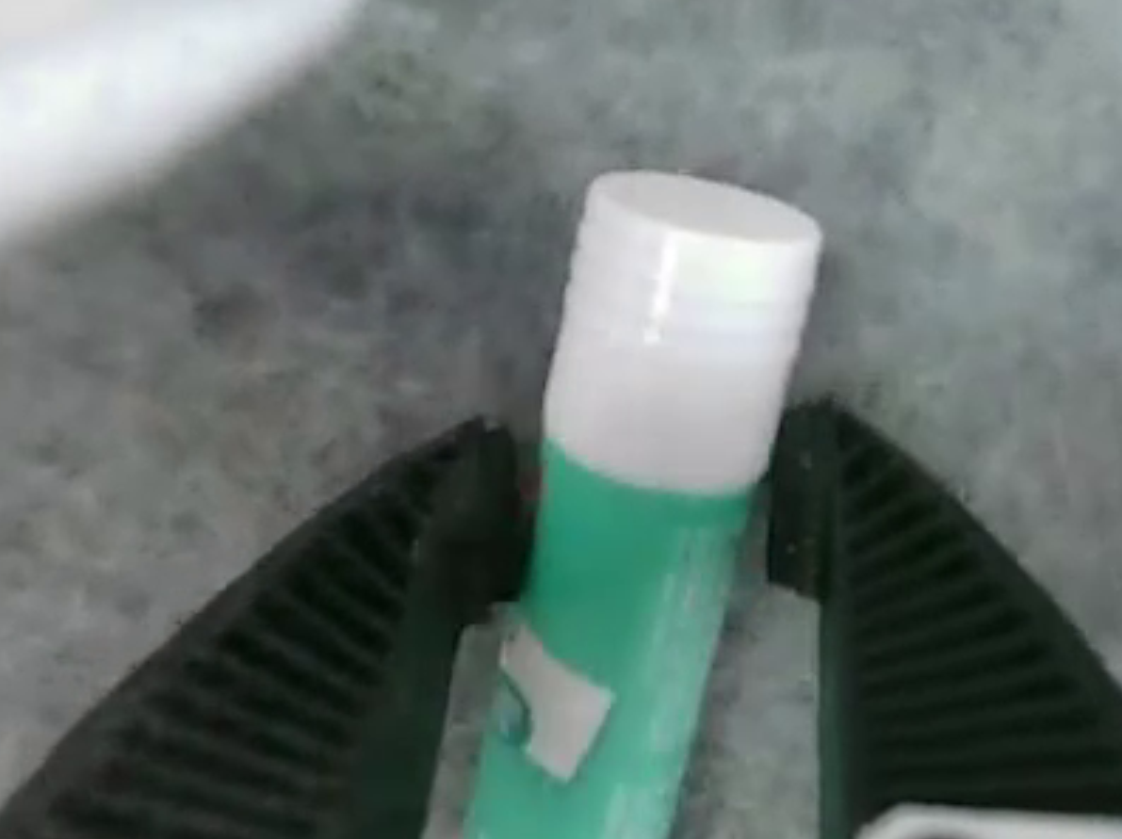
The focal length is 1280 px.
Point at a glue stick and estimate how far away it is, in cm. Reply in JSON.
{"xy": [693, 272], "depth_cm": 9.6}
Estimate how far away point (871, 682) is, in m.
0.09
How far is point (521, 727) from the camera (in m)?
0.11
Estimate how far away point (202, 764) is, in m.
0.09
